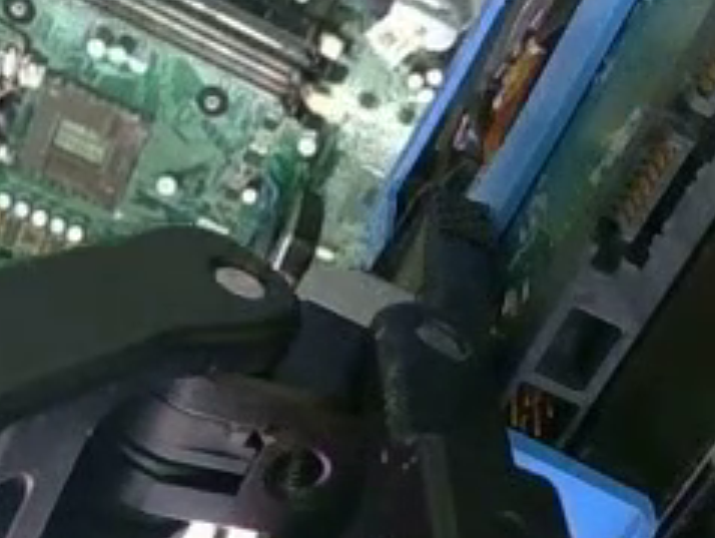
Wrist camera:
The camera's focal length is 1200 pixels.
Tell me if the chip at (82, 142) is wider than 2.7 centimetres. yep
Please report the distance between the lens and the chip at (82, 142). Its depth is about 45.1 centimetres.
